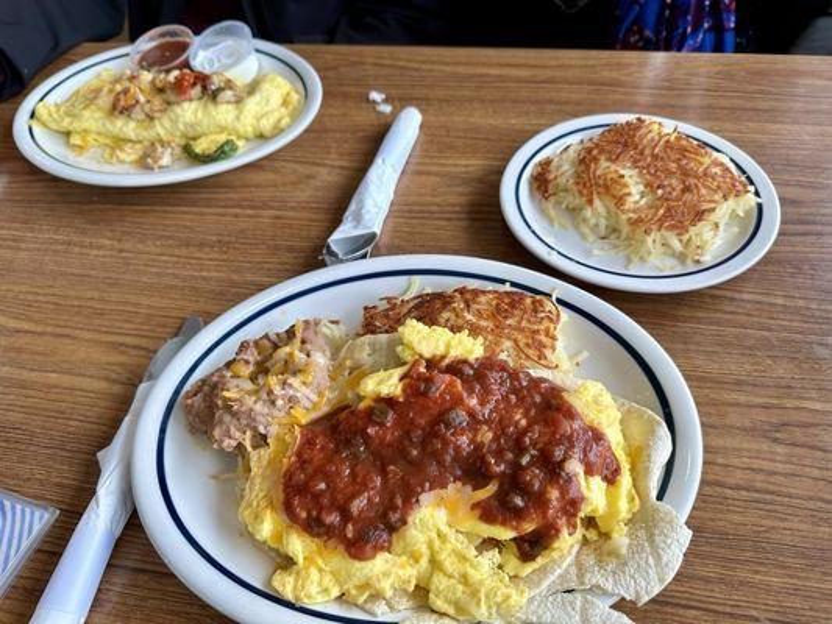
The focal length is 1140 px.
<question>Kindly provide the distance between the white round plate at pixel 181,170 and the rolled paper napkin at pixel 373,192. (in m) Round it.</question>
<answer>Roughly 0.18 m in a straight line.</answer>
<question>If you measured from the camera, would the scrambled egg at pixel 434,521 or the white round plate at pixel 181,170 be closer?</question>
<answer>The closer one is the scrambled egg.</answer>
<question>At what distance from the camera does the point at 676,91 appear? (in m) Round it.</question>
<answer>Its depth is about 1.06 m.</answer>
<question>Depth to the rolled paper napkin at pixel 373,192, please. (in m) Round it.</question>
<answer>Around 0.93 m.</answer>
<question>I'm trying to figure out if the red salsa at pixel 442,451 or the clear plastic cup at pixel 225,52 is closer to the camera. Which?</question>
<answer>The red salsa is closer.</answer>
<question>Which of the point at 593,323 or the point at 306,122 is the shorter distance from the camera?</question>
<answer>The point at 593,323 is nearer the lens.</answer>
